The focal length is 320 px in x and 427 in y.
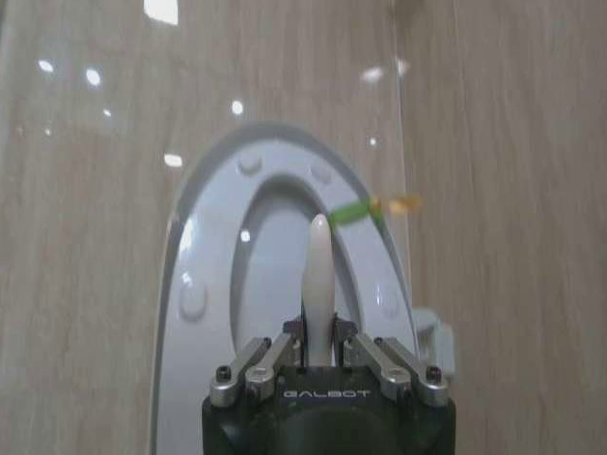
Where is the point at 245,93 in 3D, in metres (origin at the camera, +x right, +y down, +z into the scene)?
(-0.163, -0.280, 0.876)

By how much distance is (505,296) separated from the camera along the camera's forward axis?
0.661 meters

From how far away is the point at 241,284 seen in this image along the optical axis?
0.508 m

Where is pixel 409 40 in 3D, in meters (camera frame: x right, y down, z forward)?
(0.358, -0.477, 1.053)

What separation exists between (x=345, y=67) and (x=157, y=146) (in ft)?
1.978

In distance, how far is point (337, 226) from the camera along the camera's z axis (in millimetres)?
550

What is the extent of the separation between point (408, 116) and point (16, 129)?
1.047 meters

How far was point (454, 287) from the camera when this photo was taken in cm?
79.9

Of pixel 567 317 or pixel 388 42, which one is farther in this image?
pixel 388 42

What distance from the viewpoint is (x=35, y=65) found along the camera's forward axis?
0.717 m

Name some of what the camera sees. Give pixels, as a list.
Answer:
- toilet brush [318, 276]

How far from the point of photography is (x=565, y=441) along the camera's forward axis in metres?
0.533

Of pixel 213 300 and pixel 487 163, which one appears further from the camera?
pixel 487 163

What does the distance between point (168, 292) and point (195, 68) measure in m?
0.570

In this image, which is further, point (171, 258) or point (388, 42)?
point (388, 42)

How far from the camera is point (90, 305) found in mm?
661

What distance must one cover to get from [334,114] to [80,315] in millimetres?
759

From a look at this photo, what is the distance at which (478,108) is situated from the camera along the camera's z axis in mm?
772
